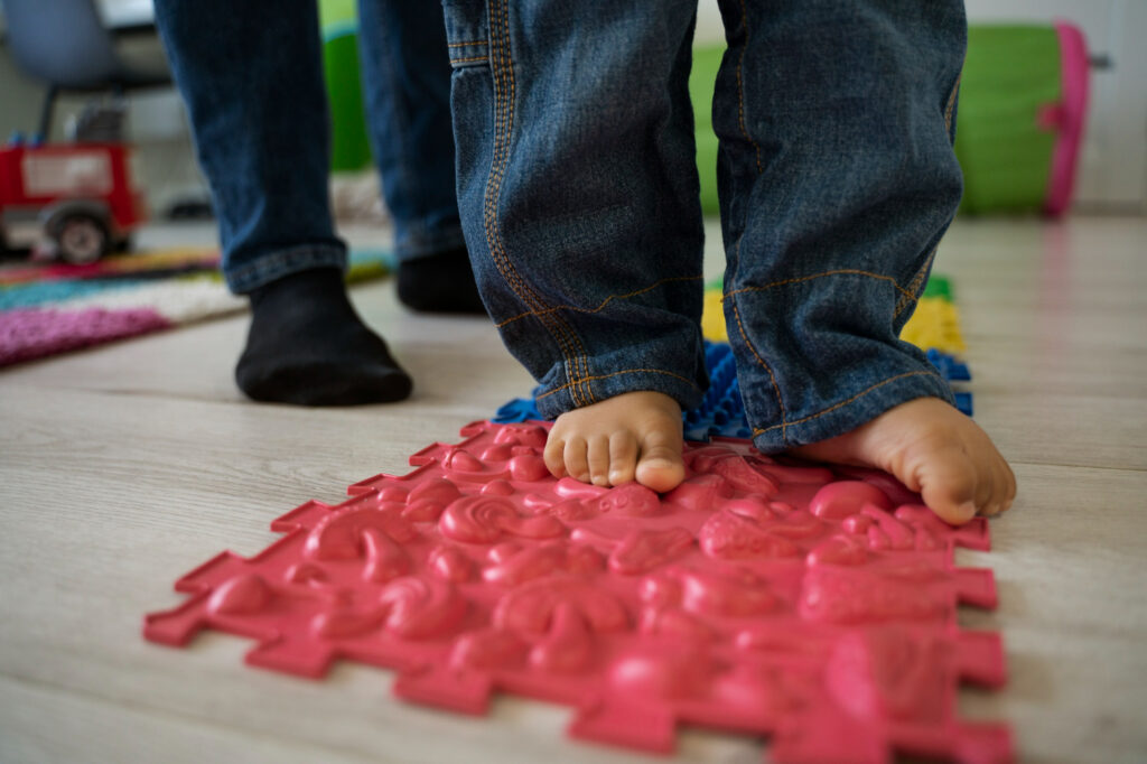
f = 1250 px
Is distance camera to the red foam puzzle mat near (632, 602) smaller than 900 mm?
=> Yes
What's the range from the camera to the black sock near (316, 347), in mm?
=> 683 mm from the camera.
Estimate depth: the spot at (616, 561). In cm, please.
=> It's 44.2 cm away.
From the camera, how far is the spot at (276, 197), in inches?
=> Approximately 28.3 in.
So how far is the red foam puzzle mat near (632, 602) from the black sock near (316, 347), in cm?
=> It's about 32.0 cm.
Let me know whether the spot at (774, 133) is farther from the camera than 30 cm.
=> Yes
